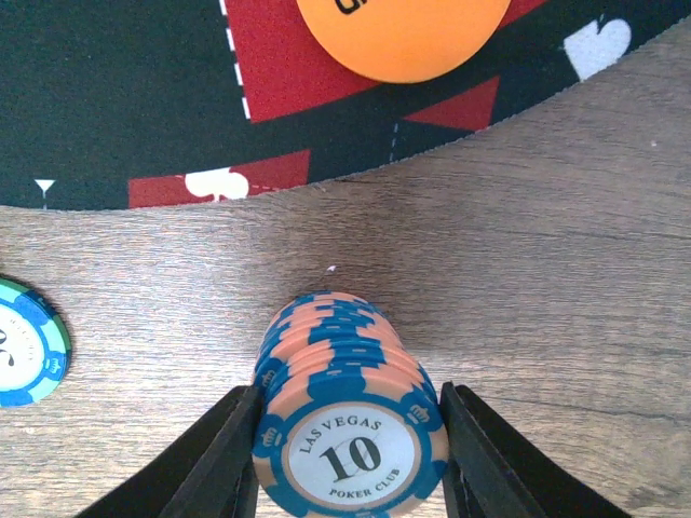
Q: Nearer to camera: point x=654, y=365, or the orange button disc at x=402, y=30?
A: orange button disc at x=402, y=30
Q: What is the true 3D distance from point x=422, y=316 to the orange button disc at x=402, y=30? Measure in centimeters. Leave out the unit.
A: 7.3
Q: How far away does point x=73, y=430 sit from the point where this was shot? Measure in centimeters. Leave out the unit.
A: 12.9
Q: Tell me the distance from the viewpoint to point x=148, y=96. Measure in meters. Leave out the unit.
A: 0.099
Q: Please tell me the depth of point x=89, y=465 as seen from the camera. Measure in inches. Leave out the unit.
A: 5.3
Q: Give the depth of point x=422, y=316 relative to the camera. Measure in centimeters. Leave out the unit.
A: 12.0
